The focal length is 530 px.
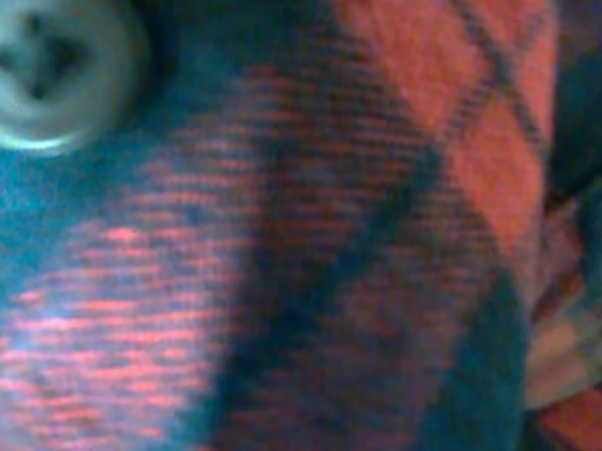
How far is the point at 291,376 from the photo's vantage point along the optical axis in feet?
0.182

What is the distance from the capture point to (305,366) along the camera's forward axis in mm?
55

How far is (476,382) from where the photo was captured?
5.8 cm

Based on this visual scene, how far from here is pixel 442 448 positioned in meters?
0.056

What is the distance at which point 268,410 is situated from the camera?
0.182 feet
